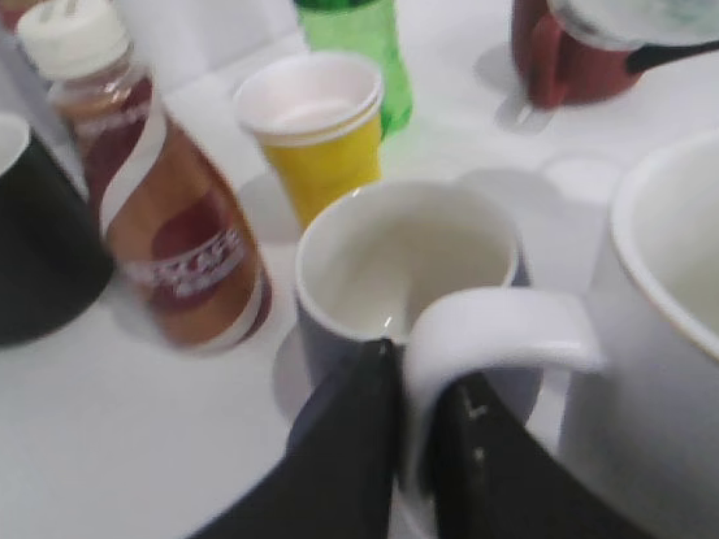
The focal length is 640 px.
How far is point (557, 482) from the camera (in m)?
0.074
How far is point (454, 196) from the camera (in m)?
0.238
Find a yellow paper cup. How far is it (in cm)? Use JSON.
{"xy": [311, 108], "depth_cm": 33.8}
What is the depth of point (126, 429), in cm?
27.4
